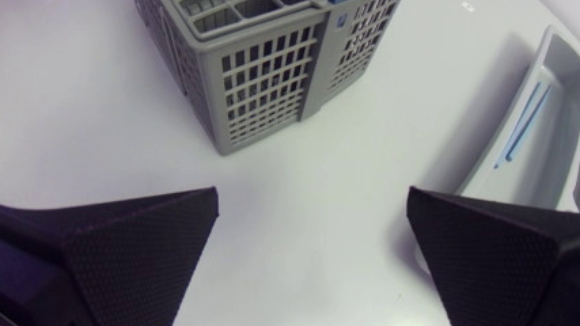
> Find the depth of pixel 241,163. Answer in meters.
Pixel 241,163 appears at a camera distance of 0.220 m.
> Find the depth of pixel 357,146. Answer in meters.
Pixel 357,146 appears at a camera distance of 0.234 m.
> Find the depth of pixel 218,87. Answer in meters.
Pixel 218,87 appears at a camera distance of 0.140 m.
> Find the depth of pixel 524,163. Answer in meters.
Pixel 524,163 appears at a camera distance of 0.242 m.
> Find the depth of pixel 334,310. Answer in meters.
Pixel 334,310 appears at a camera distance of 0.188 m.
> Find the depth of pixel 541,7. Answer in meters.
Pixel 541,7 appears at a camera distance of 0.384 m.
